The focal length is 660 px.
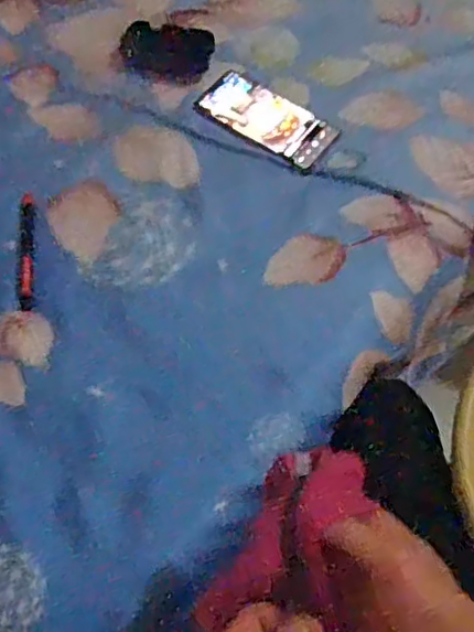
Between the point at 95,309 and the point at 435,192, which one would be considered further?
the point at 435,192

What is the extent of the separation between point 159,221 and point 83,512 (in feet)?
1.006

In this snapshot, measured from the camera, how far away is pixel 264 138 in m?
0.769

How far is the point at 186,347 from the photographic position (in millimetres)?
640

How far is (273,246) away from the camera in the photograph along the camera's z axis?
695 millimetres

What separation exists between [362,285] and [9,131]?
16.91 inches

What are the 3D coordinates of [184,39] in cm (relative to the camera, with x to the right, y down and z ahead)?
(-6.3, -33.5, 84.0)

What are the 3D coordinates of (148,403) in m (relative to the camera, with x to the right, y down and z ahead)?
(-0.082, 0.082, 0.615)

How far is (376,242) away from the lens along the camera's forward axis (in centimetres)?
68.7

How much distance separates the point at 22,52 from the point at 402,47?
464 millimetres

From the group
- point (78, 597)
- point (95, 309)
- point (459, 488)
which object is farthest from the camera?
point (95, 309)

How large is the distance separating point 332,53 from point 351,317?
358 millimetres

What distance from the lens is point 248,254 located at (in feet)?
2.270

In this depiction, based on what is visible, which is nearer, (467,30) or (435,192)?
(435,192)

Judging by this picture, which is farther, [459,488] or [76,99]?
[76,99]

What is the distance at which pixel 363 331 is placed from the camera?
661mm

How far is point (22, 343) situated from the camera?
0.626m

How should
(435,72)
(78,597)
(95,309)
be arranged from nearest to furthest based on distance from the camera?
1. (78,597)
2. (95,309)
3. (435,72)

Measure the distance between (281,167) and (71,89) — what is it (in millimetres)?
268

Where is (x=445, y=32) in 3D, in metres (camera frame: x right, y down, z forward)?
(0.260, -0.349, 0.846)

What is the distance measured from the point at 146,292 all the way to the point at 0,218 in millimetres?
171

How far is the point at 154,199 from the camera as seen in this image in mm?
719

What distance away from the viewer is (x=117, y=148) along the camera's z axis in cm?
75.2
